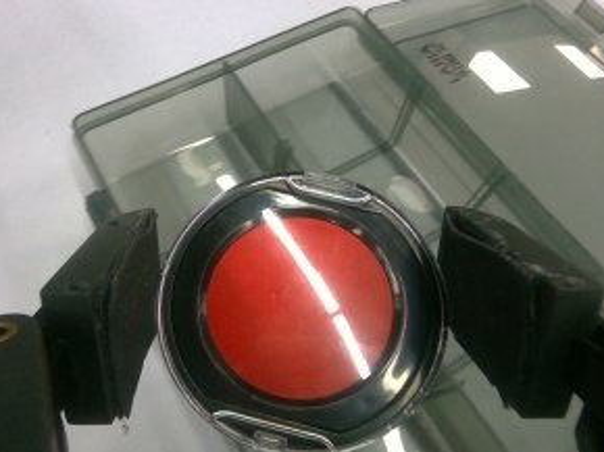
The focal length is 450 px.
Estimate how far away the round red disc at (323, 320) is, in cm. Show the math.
True size: about 3.5 cm
Edge pixels: (218, 267), (383, 350)
Apparent size = sqrt((383 - 218)^2 + (350 - 267)^2) = 185 px
Depth = focal length * true size / apparent size = 450 * 3.5 / 185 = 8.5 cm
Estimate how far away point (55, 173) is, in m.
0.207
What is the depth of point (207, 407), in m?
0.082
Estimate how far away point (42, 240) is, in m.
0.194
